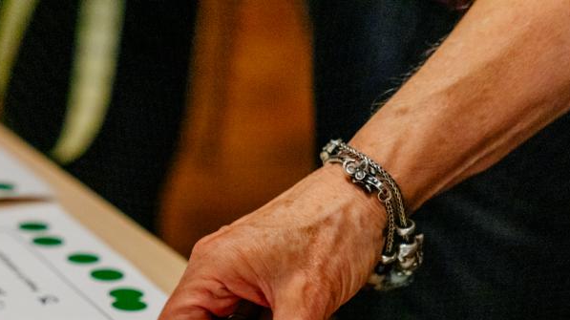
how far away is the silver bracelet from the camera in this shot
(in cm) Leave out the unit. 76.8
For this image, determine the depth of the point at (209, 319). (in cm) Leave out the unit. 74.1
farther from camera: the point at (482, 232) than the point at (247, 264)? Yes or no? Yes.
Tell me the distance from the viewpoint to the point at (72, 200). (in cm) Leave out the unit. 92.4
